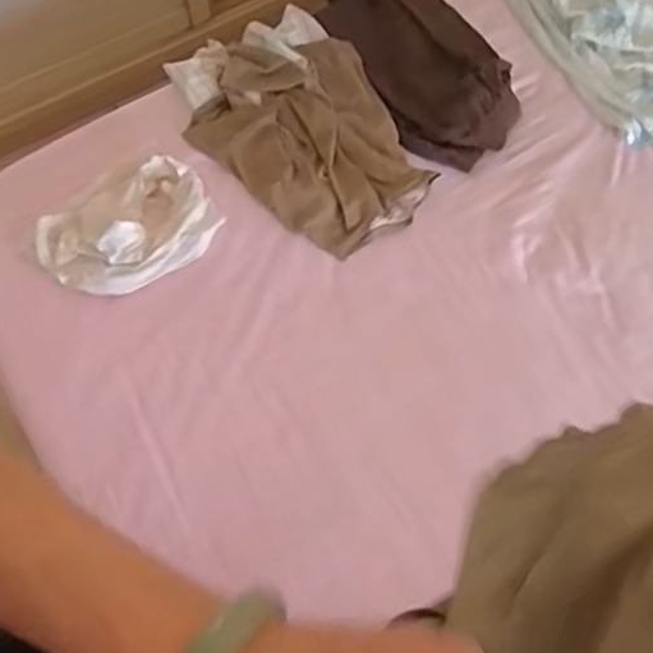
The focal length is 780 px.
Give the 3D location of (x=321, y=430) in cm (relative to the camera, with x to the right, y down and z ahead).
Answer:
(-0.6, 12.3, 93.7)

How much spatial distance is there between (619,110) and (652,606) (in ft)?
3.219

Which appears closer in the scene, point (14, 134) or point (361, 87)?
point (361, 87)

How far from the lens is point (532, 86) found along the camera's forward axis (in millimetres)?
1143

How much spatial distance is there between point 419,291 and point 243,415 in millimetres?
269

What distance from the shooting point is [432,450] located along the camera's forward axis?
91.5 cm

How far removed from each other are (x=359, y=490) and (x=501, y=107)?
56.2cm

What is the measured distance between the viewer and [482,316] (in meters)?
0.972

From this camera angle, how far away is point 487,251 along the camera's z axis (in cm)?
101.9

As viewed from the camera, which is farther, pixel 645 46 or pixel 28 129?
pixel 28 129

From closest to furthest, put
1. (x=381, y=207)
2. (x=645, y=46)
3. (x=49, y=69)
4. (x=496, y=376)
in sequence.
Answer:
(x=496, y=376) < (x=381, y=207) < (x=645, y=46) < (x=49, y=69)

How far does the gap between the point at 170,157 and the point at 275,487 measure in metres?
0.453

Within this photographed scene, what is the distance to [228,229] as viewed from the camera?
1.037 m

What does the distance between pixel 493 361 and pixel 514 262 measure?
15.1cm

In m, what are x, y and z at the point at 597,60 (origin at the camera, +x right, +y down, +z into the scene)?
(0.404, -0.396, 1.133)

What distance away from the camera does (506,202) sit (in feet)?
3.470

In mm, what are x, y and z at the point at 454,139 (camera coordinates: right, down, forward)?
(177, -258, 1063)

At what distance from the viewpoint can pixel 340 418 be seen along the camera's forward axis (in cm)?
93.9

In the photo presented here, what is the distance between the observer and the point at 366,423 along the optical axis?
934mm

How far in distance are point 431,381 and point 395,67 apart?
50.2 centimetres

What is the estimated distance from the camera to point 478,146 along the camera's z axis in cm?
107.4

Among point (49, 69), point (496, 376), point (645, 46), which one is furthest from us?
point (49, 69)
